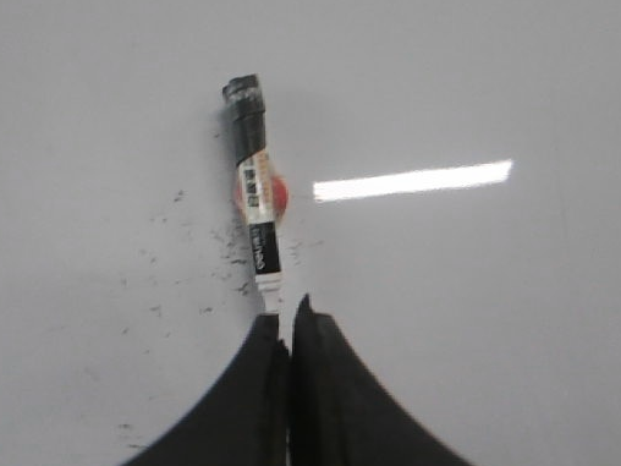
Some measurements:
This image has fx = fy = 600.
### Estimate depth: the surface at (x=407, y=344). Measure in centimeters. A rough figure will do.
Roughly 35 cm from the viewpoint.

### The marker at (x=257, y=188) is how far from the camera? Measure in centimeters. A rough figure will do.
About 32 cm from the camera.

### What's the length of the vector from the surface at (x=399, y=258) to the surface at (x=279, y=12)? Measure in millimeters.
They're about 157 mm apart.

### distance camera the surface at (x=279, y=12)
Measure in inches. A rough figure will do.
13 in, roughly.

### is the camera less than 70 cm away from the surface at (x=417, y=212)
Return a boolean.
true

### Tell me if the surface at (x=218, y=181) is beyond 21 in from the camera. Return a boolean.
false

